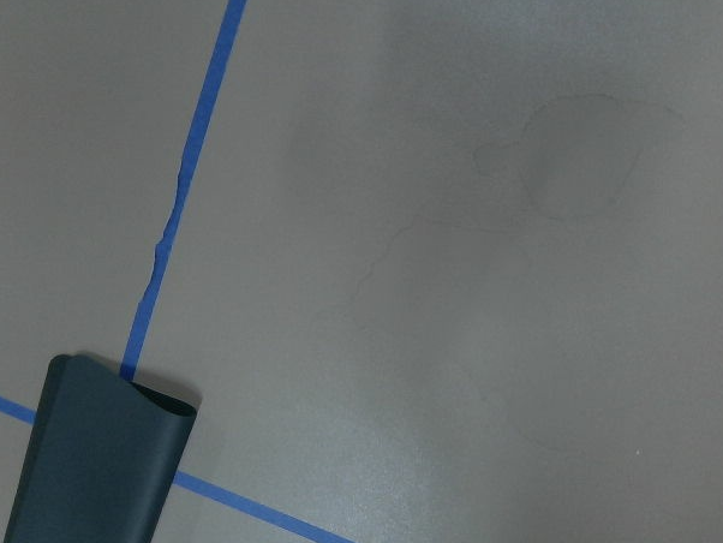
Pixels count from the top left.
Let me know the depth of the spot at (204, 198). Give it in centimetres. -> Roughly 32.9cm.
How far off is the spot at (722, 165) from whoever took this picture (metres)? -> 0.292m.
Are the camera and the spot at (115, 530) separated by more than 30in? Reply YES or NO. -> NO
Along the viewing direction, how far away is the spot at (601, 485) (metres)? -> About 0.327m from the camera.
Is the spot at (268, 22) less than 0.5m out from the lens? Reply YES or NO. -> YES
